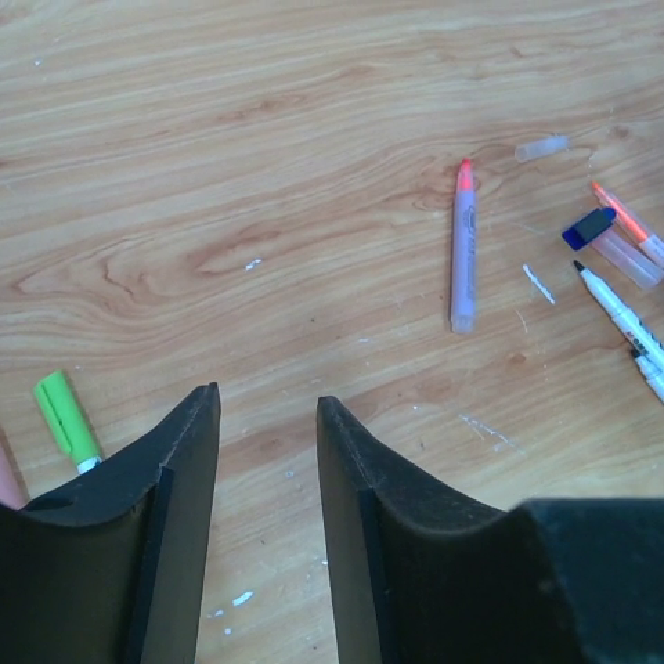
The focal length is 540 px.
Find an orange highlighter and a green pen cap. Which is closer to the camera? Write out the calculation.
Orange highlighter: pixel (630, 222), depth ≈ 30.7 cm
Green pen cap: pixel (56, 397), depth ≈ 22.5 cm
Compare the depths: 22.5 < 30.7
Answer: green pen cap
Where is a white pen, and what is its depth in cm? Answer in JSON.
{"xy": [614, 307], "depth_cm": 28.6}
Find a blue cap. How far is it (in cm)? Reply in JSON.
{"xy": [596, 222], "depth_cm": 29.8}
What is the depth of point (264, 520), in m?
0.232
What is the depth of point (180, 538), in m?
0.093
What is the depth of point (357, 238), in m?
0.284
